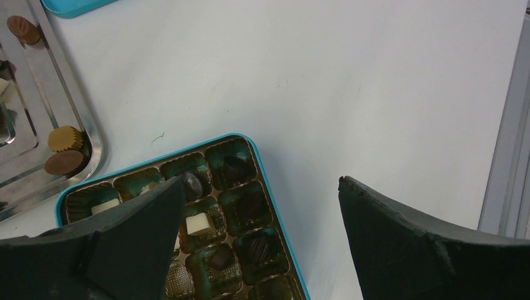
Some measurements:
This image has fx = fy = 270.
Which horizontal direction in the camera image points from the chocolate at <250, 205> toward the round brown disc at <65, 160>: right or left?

left

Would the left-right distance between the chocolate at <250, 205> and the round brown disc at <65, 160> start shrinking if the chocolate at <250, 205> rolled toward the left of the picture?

yes

